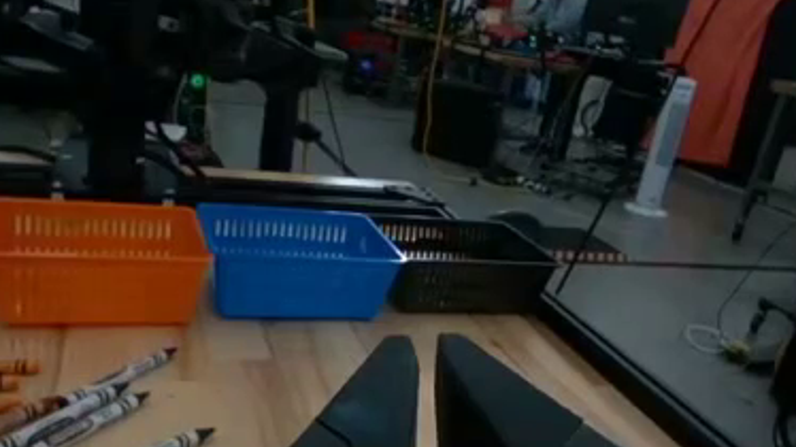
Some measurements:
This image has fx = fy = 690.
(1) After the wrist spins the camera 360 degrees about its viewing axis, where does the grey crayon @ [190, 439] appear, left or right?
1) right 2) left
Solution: 2
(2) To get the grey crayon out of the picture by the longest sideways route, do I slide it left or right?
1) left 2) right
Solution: 2
